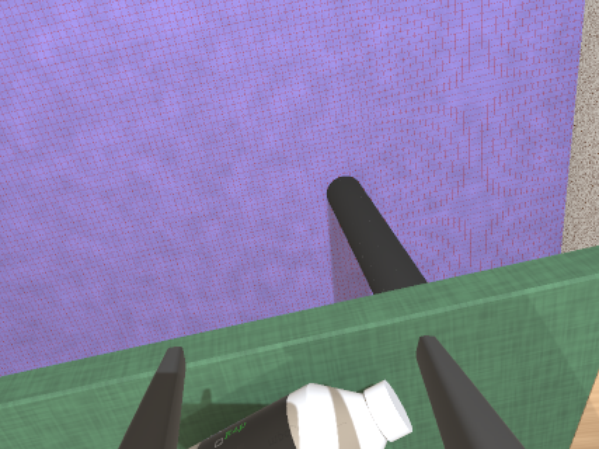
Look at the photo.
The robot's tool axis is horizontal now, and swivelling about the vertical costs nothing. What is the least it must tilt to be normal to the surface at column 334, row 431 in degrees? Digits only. 26
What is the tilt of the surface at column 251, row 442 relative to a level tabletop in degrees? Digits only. 83
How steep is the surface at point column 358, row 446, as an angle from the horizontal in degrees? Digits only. 44
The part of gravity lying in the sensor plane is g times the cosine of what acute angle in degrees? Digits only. 61
